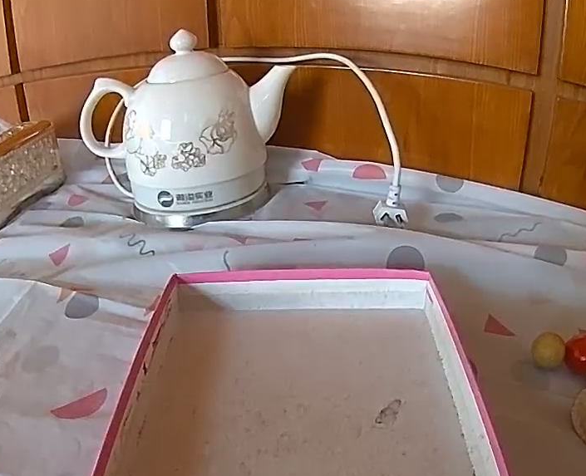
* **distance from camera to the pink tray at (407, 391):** 0.29 m.
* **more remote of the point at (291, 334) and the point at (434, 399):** The point at (291, 334).
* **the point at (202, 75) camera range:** 0.49 m.
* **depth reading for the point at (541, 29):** 0.46 m.
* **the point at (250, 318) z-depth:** 0.36 m.
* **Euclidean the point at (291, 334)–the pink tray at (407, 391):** 0.09 m.
